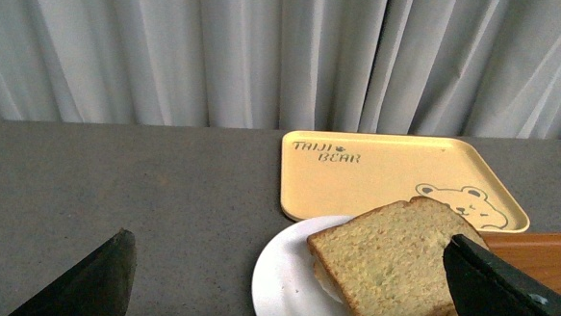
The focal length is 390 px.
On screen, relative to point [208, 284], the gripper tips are higher.
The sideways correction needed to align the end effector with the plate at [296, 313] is 3.3 cm right.
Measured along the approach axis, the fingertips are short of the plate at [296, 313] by 16.2 cm.
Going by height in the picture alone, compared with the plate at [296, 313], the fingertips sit higher.
